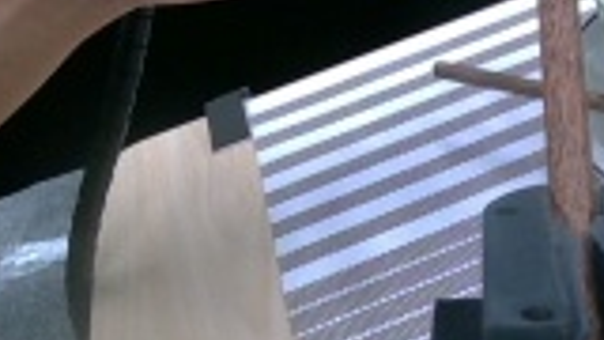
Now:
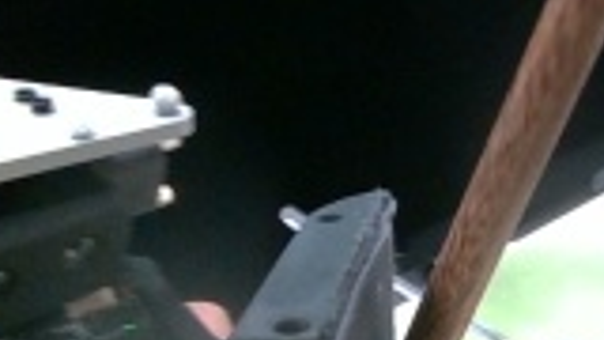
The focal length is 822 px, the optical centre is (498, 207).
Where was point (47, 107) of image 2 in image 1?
out of view
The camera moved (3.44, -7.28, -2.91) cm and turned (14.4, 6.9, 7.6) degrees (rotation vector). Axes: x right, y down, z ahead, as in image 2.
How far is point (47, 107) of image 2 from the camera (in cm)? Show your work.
Same point in image 1: out of view, so can't triangulate
Depth ≈ 16.2 cm
